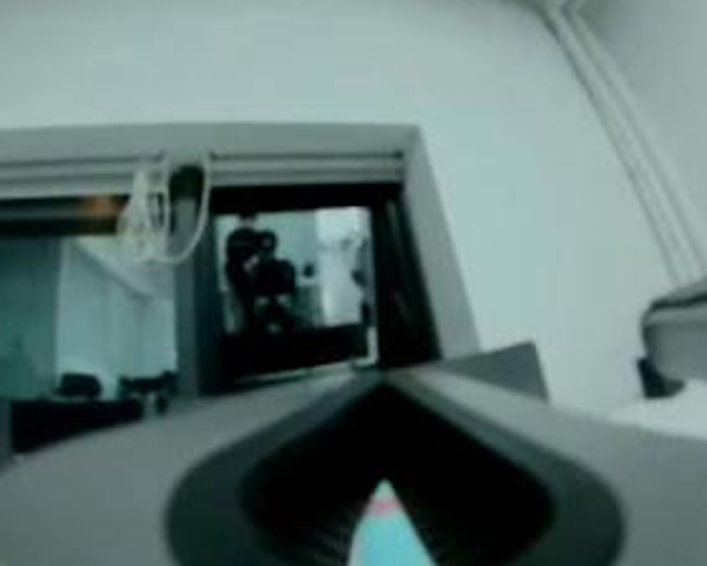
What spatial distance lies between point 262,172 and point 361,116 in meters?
0.379

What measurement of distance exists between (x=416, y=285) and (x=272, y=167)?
642mm

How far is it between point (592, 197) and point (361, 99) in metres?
1.005

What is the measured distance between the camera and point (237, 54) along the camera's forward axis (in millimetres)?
1116

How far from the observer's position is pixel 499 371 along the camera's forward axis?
0.826 m

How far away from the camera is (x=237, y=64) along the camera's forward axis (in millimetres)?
1105

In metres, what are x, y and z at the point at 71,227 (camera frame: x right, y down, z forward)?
(-1.109, -0.165, 1.314)

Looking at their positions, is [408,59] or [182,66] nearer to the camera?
[182,66]

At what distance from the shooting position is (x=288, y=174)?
48.78 inches

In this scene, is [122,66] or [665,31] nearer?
[122,66]

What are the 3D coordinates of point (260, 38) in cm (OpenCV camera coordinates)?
(-35.3, -85.9, 115.8)

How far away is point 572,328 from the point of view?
44.61 inches

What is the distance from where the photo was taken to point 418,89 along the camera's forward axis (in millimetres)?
1255

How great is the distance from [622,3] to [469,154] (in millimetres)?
1504

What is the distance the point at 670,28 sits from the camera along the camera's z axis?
1217mm

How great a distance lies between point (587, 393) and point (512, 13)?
189.4cm

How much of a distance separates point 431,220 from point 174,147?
865 mm

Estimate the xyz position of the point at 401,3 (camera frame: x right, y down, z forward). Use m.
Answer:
(0.209, -1.257, 1.403)

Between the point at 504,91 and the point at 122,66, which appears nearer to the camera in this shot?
the point at 122,66

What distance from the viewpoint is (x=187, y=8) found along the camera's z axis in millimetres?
1128

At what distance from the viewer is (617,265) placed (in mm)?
1269
